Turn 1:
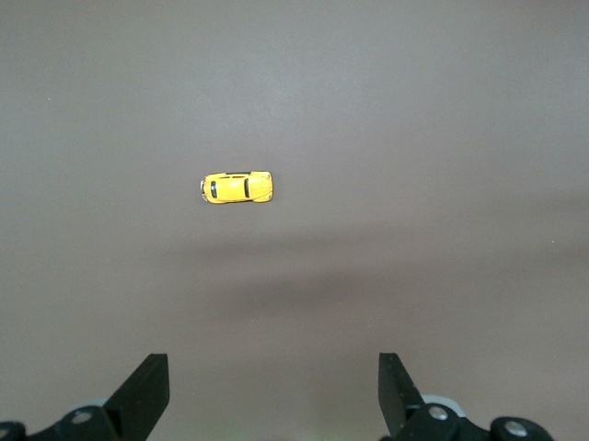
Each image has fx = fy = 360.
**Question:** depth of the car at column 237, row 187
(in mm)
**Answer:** 538

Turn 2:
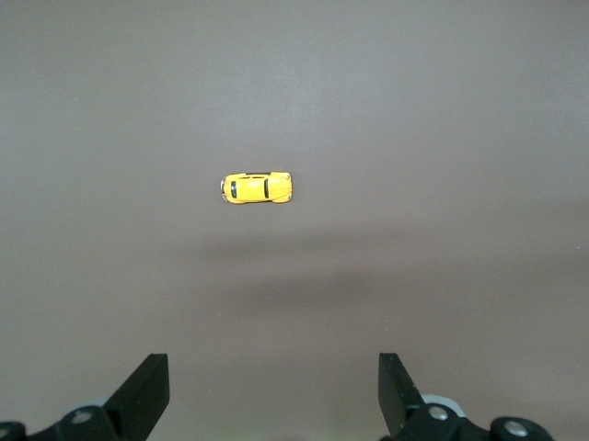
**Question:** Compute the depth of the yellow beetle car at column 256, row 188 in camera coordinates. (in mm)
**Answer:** 540

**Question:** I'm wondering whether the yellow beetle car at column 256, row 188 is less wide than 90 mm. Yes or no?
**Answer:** Yes.

